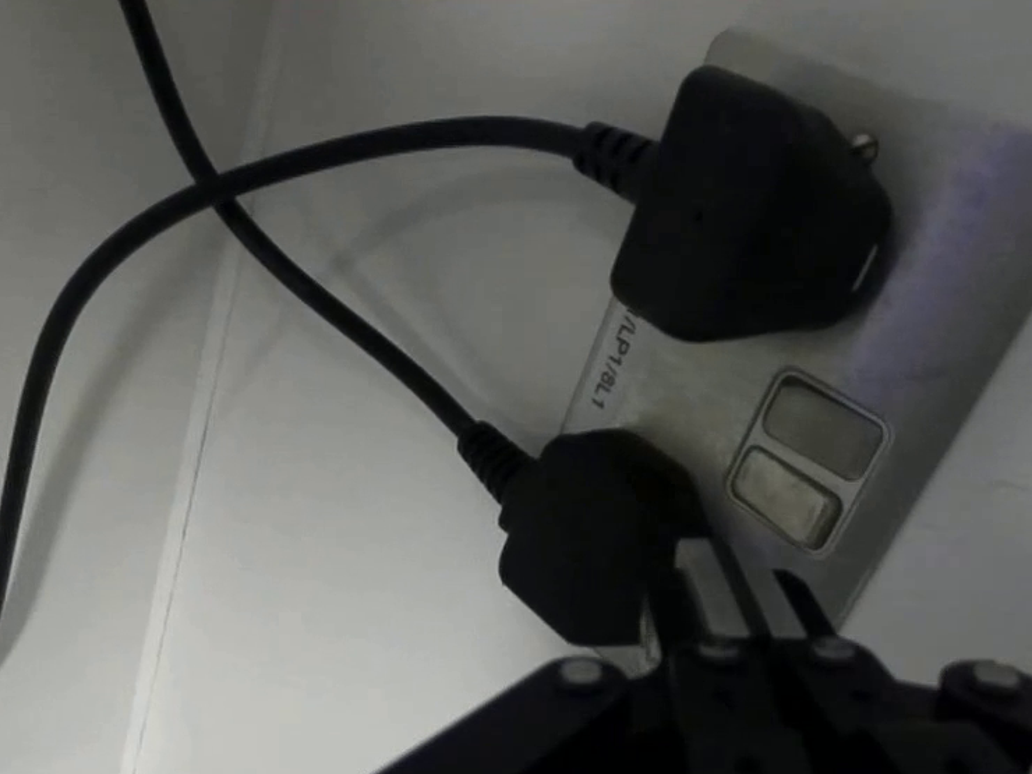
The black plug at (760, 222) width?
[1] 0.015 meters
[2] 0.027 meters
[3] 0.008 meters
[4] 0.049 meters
4
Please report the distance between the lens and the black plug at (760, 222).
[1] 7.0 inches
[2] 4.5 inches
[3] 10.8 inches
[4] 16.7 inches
1
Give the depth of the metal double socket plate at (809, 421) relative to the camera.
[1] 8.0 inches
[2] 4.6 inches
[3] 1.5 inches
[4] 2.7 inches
1
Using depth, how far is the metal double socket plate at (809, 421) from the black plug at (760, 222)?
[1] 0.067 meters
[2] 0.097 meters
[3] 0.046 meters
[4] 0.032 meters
3
